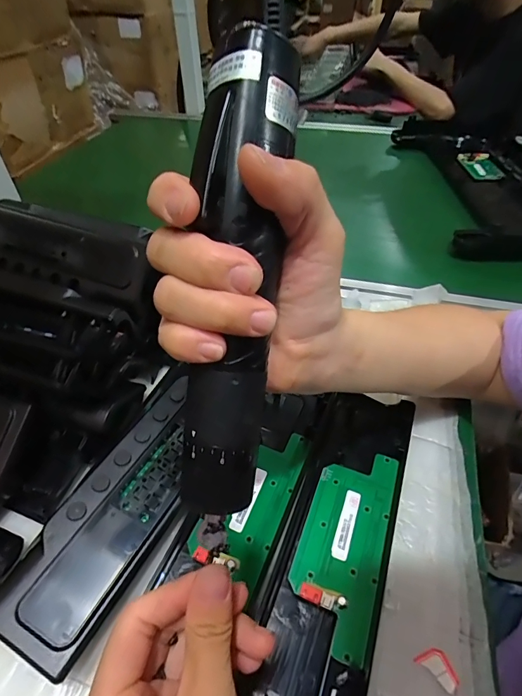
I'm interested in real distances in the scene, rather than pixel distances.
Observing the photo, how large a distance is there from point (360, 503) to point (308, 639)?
9.1 centimetres

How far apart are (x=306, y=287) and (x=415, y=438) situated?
0.228 meters

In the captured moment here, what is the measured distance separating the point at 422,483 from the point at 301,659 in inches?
5.95

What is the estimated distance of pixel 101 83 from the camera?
5.760 ft

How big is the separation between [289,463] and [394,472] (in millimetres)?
83

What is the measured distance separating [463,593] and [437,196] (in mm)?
640

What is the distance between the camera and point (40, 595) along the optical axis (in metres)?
0.223

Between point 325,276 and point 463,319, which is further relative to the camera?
point 463,319

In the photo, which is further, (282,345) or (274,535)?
(274,535)

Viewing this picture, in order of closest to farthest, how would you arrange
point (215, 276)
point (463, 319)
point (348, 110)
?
point (215, 276) < point (463, 319) < point (348, 110)

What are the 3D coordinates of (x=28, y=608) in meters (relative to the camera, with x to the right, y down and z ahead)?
(-0.130, 0.146, 0.218)

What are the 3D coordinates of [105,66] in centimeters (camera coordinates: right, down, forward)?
(-72.4, -131.1, 181.4)

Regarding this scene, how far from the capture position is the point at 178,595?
7.05 inches

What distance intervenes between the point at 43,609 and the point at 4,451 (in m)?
0.108

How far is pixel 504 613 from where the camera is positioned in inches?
15.39

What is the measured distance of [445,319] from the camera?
0.300 metres

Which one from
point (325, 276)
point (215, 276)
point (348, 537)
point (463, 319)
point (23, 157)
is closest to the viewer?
point (215, 276)

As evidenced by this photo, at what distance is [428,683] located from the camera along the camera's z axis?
22.4 centimetres

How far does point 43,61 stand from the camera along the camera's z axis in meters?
1.116

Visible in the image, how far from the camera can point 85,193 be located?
133.6 centimetres

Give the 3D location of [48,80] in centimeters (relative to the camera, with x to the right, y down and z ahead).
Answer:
(-64.0, -80.4, 117.3)

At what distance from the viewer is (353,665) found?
8.68 inches

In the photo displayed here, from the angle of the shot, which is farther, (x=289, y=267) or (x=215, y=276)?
(x=289, y=267)
